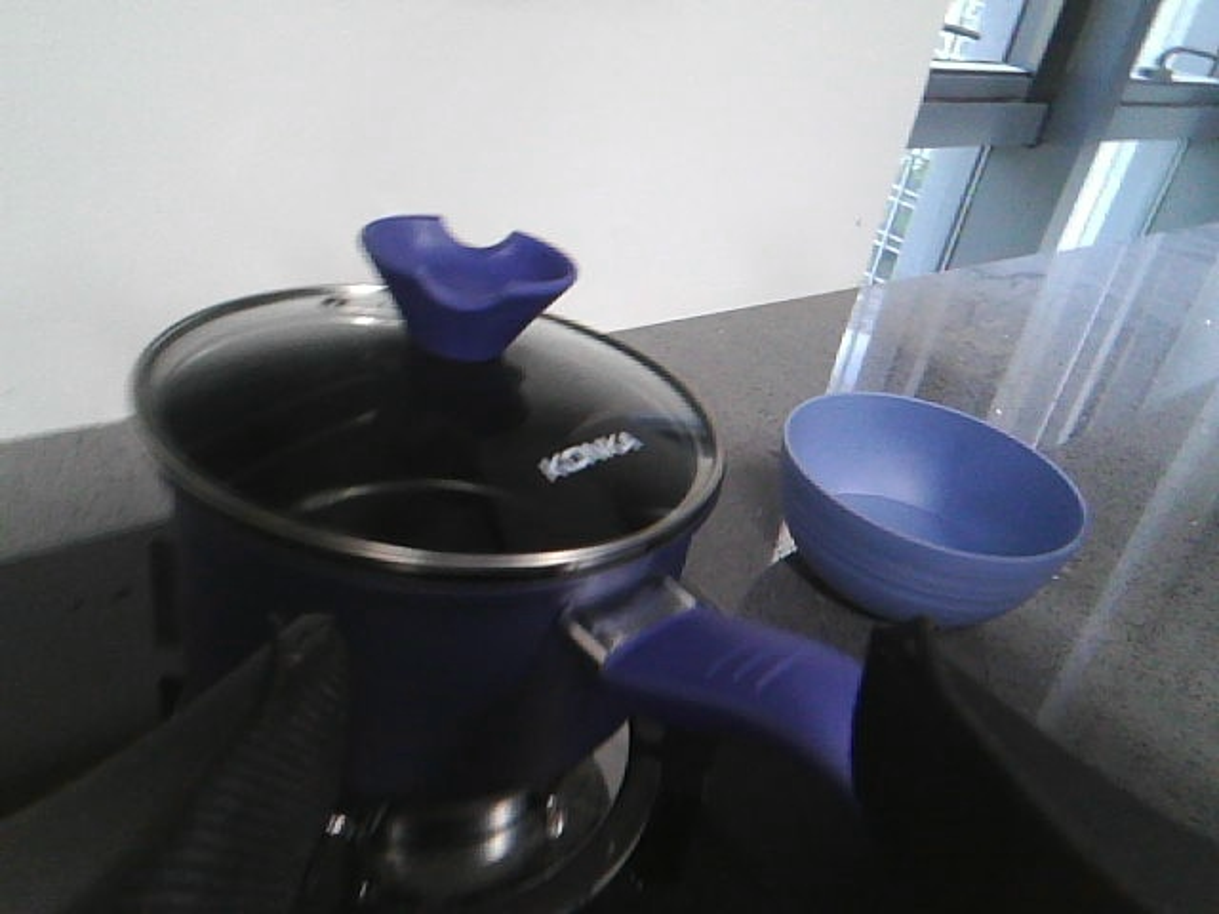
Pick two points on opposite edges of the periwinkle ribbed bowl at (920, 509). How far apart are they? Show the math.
Physical size ≈ 14.1 cm
Edges: (784, 492), (1084, 532)
Size in the image = sqrt((1084 - 784)^2 + (532 - 492)^2) = 303 px
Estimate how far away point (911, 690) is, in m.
0.095
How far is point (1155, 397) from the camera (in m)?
0.764
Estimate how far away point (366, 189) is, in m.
0.525
